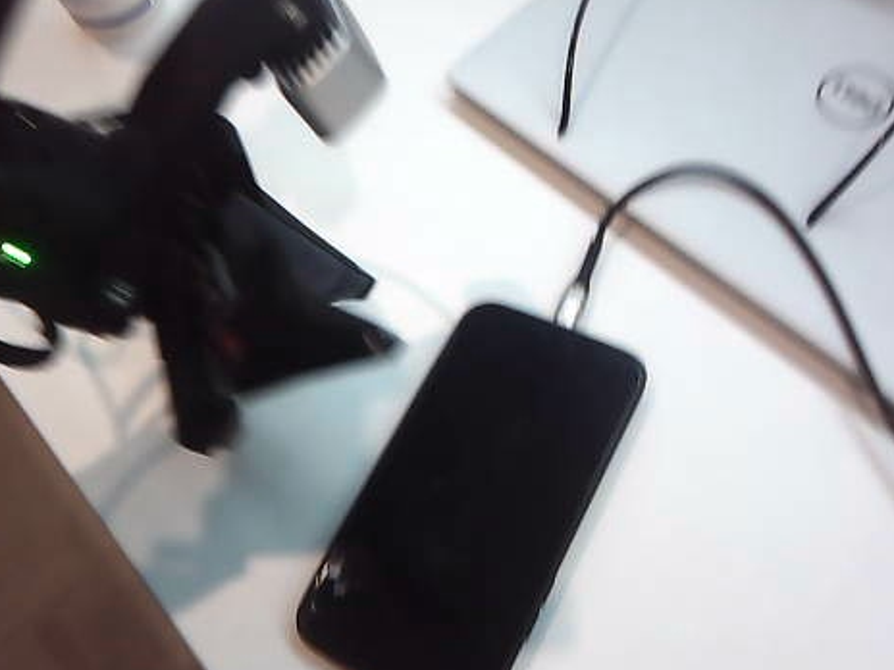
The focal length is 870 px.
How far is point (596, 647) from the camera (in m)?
0.323
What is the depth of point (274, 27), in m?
0.217
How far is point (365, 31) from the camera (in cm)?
45.8
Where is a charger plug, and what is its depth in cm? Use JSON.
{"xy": [573, 301], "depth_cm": 37.4}
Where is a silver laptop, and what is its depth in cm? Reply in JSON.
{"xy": [810, 160], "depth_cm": 36.9}
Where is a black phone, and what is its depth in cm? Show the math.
Pixel: (473, 505)
Endpoints: (380, 458), (567, 554)
Size in the image = √((567 - 380)² + (554 - 458)²) = 210 px
Real size ≈ 8.2 cm
Depth = focal length × real size / size in the image = 870 × 8.2 / 210 = 34.0 cm
